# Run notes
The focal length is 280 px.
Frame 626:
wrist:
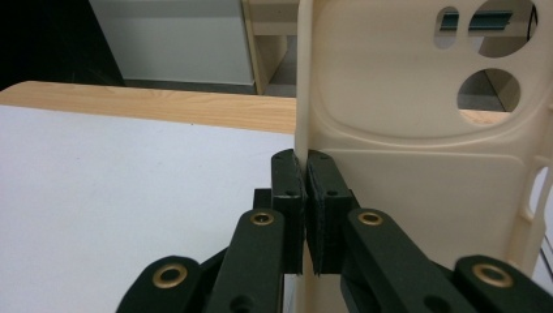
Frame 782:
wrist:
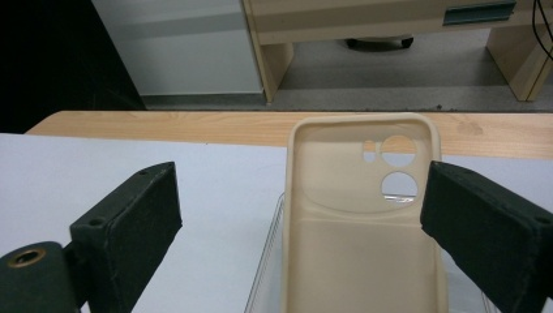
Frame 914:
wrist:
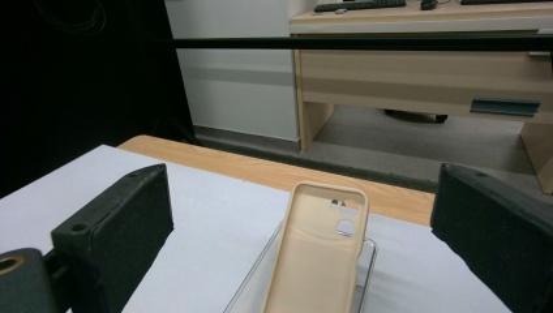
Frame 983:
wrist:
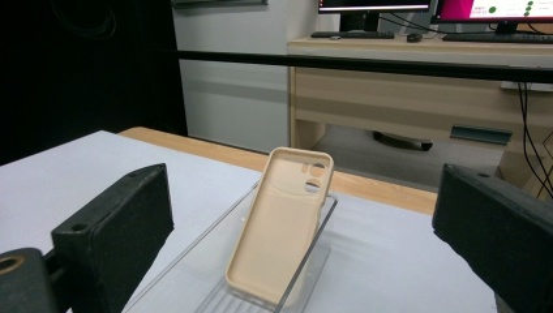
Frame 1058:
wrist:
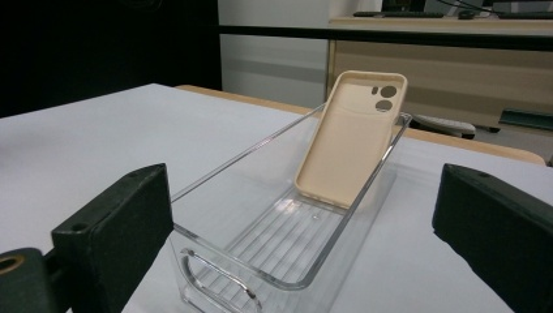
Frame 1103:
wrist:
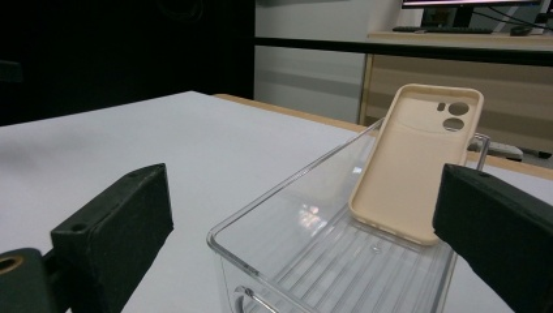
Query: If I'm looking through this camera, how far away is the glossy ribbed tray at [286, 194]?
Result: About 18.8 centimeters from the camera.
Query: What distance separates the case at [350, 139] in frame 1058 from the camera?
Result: Approximately 30.3 centimeters.
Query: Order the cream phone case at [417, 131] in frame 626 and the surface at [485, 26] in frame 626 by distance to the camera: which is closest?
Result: It's the cream phone case at [417, 131] in frame 626.
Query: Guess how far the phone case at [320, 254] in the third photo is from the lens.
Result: Close to 27.4 centimeters.
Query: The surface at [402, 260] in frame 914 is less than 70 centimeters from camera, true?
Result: yes
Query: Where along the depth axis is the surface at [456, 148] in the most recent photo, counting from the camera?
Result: 26.1 centimeters.
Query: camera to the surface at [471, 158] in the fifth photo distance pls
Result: Depth: 36.4 centimeters.
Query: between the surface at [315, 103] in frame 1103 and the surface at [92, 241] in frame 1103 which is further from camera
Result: The surface at [315, 103] in frame 1103 is the farther one.
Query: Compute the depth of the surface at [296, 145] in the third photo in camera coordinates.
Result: 171.2 centimeters.
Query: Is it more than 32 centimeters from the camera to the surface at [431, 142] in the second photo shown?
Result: no
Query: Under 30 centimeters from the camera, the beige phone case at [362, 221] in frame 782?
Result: yes
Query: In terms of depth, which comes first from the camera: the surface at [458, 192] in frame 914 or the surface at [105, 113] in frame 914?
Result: Pretty sure it's the surface at [458, 192] in frame 914.
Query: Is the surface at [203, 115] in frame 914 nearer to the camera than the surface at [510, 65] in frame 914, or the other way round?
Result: The surface at [510, 65] in frame 914, it seems.
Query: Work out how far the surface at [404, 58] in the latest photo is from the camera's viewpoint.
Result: 133.8 centimeters from the camera.
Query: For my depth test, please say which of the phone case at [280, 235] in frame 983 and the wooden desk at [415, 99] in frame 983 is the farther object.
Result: the wooden desk
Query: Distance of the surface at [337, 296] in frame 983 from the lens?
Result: About 28.2 centimeters.
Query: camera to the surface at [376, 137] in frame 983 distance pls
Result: 213.5 centimeters, roughly.
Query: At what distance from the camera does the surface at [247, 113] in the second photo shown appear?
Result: Approximately 41.7 centimeters.
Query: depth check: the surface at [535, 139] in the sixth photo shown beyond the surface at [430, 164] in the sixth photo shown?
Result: yes
